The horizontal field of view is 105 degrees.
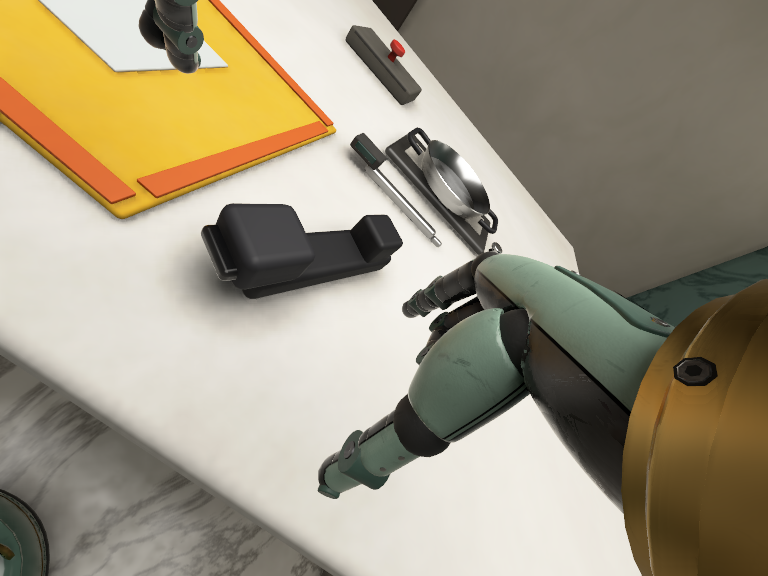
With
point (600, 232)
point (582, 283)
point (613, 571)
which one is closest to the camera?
point (582, 283)

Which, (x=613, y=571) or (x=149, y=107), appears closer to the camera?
(x=149, y=107)

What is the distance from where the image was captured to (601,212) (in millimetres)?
1850

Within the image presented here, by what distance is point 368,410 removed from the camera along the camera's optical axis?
266mm

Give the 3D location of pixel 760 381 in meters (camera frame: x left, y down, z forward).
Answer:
(-0.037, 0.009, 0.029)

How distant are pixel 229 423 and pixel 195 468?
1.12 inches

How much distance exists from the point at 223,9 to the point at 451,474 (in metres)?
0.627

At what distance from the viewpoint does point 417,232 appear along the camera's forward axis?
1.517 ft

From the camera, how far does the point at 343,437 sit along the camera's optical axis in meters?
0.240

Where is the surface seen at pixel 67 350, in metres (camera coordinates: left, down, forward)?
(0.178, 0.035, 0.165)

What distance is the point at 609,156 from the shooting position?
1.673 m

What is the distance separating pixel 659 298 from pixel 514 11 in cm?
190.3

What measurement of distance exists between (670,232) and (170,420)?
2497 mm

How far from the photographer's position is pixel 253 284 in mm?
205

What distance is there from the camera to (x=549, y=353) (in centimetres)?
6.1

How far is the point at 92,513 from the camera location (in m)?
0.618

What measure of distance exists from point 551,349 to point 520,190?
1.132 m

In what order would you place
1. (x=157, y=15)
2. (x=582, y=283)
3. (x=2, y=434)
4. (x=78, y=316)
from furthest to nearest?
1. (x=2, y=434)
2. (x=78, y=316)
3. (x=157, y=15)
4. (x=582, y=283)

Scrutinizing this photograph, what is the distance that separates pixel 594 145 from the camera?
1.669 m

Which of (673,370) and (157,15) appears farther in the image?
(157,15)

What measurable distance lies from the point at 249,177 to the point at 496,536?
0.440 m

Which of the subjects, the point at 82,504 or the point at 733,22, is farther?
the point at 733,22

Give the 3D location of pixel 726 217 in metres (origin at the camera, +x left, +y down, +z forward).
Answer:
(-1.921, -0.395, 1.644)
